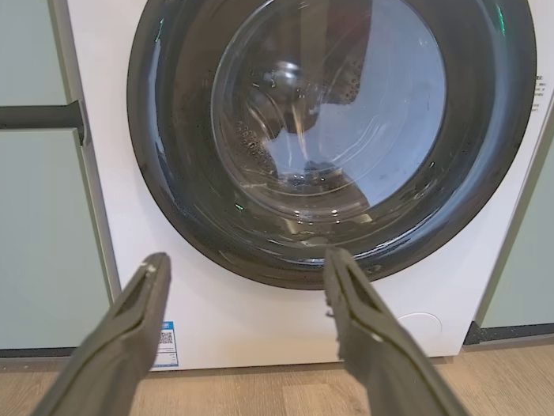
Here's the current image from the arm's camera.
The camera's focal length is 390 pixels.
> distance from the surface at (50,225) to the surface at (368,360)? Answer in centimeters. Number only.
57.3
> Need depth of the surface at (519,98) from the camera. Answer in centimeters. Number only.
48.5
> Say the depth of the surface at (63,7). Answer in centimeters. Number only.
40.9
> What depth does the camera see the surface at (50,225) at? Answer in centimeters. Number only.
53.6
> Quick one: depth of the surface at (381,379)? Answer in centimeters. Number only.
7.1
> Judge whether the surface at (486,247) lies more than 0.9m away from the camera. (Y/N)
N.
